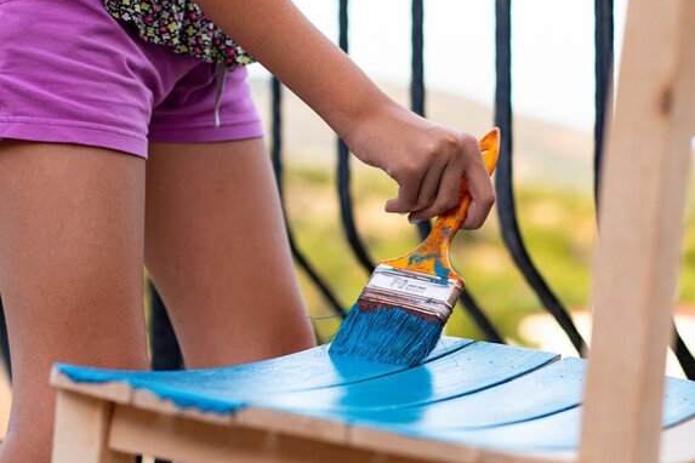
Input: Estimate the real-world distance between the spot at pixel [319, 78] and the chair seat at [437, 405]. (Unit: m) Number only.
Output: 0.262
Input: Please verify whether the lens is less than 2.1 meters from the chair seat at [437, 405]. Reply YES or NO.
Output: YES.
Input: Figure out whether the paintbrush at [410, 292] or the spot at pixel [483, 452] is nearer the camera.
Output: spot at pixel [483, 452]
